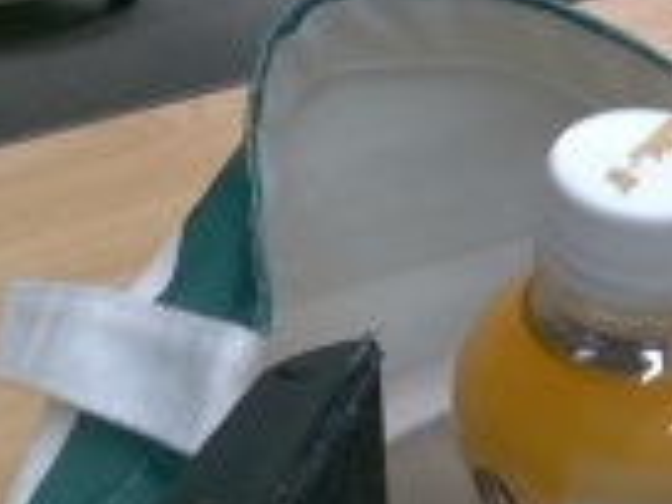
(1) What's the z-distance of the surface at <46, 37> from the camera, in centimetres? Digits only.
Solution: 190.1
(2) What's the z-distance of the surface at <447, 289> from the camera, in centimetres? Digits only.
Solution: 26.5
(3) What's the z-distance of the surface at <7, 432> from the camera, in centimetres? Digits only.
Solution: 35.8
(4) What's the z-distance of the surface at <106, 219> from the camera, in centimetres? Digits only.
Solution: 44.6
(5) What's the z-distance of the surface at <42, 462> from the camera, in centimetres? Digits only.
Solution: 22.3
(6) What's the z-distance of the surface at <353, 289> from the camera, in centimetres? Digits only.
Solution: 26.1
